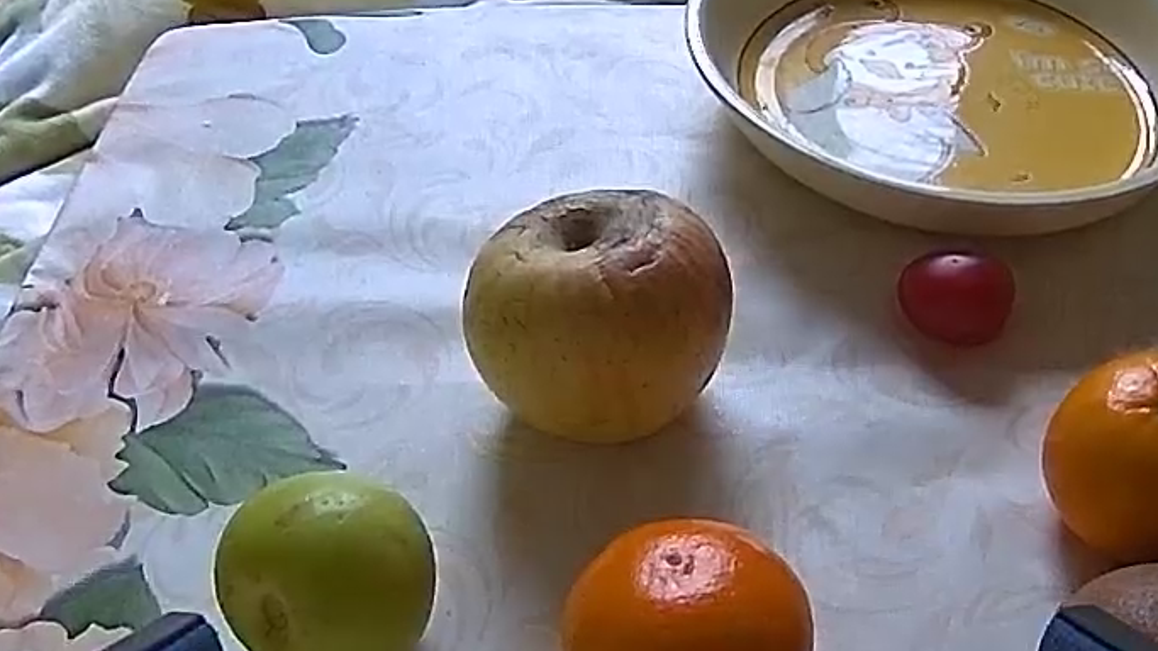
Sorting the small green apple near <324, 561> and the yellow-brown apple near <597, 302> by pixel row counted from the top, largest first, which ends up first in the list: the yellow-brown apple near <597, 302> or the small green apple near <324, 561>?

the small green apple

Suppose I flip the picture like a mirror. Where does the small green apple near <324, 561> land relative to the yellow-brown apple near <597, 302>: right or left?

right

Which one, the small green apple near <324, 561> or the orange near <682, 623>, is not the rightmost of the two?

the small green apple

